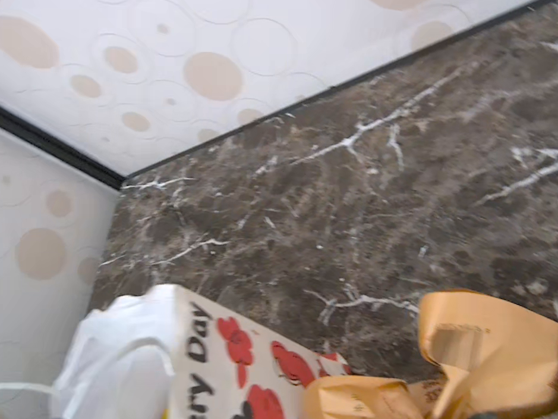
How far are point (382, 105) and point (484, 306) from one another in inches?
12.88

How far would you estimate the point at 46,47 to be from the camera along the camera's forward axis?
661mm

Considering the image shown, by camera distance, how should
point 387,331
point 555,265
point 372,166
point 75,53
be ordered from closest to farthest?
point 555,265
point 387,331
point 372,166
point 75,53

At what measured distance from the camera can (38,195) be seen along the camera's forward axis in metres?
0.86

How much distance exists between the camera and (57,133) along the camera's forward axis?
2.866 ft

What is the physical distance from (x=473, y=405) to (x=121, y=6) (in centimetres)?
63.4

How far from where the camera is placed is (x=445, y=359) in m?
0.31

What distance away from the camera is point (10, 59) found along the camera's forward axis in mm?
692

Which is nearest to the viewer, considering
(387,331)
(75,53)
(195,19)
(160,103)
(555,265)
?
(555,265)

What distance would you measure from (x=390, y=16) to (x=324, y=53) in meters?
0.11

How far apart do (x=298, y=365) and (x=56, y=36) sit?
61.8 cm

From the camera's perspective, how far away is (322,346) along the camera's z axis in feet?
1.56

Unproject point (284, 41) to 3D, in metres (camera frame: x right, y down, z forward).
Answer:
(0.008, -0.241, 0.615)

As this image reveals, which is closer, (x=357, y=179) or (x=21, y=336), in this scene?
(x=357, y=179)

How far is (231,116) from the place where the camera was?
2.534 feet

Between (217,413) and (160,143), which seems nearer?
(217,413)

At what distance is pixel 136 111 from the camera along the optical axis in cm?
78.7

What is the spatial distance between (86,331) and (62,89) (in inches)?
22.32

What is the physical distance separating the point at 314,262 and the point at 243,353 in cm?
23.8

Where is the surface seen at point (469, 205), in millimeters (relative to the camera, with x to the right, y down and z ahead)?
(205, -4, 438)

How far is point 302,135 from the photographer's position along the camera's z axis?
2.100ft

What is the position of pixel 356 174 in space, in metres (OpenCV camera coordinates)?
(0.104, -0.044, 0.544)
